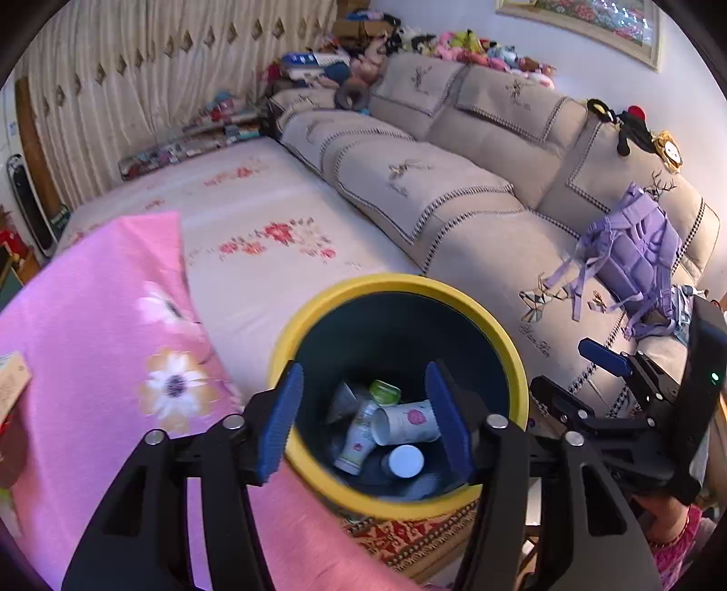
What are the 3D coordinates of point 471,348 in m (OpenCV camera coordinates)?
(0.123, 0.054, 0.290)

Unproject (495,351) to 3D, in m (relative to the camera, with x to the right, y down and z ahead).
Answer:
(0.138, 0.054, 0.262)

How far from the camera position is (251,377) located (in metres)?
0.68

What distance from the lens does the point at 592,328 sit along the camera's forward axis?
53.3 centimetres

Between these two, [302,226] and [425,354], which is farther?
[302,226]

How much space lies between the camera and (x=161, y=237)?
25.9 cm

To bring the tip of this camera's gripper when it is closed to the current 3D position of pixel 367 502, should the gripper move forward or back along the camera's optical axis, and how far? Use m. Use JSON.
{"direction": "forward", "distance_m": 0.025}

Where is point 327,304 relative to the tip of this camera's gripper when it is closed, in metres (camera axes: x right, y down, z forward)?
(-0.031, -0.030, 0.135)

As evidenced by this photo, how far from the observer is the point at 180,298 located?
0.24 m

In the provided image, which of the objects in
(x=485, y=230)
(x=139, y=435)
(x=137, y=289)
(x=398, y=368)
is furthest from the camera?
(x=485, y=230)

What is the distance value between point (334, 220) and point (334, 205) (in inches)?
5.00

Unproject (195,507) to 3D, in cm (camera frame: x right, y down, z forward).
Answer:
(-9.4, 11.8, 10.5)

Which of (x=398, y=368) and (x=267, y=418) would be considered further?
(x=398, y=368)

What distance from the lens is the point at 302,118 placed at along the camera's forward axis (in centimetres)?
141.7

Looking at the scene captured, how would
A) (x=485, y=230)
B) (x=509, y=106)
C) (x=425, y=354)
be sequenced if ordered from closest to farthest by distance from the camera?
1. (x=425, y=354)
2. (x=485, y=230)
3. (x=509, y=106)

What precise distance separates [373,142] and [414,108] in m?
0.55

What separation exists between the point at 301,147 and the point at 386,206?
0.81 metres

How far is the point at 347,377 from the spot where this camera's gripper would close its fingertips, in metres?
0.27

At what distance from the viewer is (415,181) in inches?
35.18

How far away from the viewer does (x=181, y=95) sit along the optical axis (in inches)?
60.79

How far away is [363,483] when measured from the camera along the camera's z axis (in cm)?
34.3

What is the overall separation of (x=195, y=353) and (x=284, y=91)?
2.04m

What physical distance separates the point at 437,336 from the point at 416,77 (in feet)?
5.61

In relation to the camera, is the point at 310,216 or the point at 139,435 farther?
the point at 310,216

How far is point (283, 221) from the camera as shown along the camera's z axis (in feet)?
3.75

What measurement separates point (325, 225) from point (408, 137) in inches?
30.34

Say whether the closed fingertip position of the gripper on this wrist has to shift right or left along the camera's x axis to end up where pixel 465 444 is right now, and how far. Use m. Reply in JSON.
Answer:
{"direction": "right", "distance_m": 0.031}
